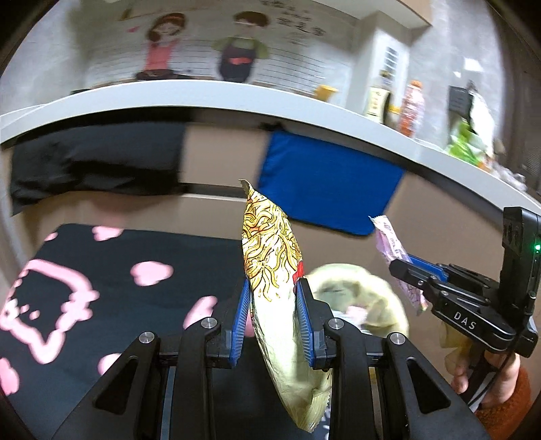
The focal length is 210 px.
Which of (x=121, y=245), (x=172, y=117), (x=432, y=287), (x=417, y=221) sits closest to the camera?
(x=432, y=287)

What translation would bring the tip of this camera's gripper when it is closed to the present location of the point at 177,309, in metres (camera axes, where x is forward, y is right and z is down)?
(0.161, -0.149, 0.095)

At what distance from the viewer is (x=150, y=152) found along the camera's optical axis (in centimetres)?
32.4

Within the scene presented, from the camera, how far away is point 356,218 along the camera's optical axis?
51.7 cm

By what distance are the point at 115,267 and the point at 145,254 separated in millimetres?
72

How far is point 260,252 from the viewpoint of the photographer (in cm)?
11.4

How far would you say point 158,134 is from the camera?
1.064ft

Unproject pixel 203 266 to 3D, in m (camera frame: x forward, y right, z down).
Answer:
(0.384, -0.130, 0.074)

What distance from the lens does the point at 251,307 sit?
0.11 metres

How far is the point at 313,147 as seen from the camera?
1.333ft

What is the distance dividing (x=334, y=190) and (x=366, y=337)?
0.43 meters

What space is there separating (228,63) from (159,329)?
0.99m

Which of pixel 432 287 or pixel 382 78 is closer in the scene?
pixel 432 287

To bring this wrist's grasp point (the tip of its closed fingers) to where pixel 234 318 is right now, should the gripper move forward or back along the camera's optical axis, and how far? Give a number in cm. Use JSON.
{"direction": "back", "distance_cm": 4.6}

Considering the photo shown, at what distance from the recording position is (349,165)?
43.7cm

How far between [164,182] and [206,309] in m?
0.26

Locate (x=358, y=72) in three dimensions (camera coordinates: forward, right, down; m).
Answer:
(0.707, 0.411, -0.728)

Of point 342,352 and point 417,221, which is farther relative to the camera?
point 417,221

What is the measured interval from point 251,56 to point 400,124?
2.276ft

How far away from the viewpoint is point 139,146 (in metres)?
0.32

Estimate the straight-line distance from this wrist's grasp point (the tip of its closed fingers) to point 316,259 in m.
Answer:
0.46

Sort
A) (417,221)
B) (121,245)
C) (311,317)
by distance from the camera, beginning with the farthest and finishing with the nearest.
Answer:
(417,221), (121,245), (311,317)

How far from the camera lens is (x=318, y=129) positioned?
1.300 feet

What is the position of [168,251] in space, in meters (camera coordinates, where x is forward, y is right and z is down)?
(0.396, -0.213, 0.048)

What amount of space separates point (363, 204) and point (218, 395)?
50.8 centimetres

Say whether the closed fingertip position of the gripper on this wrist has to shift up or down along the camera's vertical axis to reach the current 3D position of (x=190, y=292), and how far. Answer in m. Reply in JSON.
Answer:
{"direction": "down", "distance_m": 0.074}

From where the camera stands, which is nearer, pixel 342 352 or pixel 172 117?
pixel 342 352
